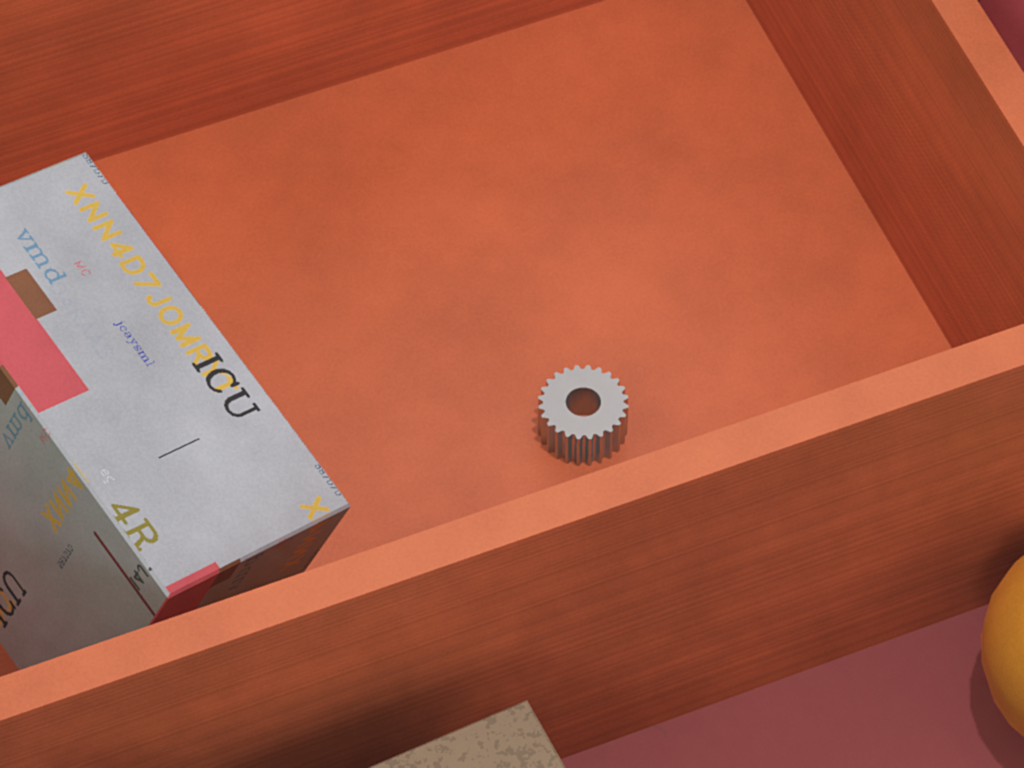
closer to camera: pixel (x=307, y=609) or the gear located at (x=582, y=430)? Pixel (x=307, y=609)
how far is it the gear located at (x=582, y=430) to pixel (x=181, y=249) ~14.4 cm
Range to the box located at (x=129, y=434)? ~94.4 cm
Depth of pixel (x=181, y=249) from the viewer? ~112.0 cm
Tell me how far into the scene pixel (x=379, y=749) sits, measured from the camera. ~97.7 cm
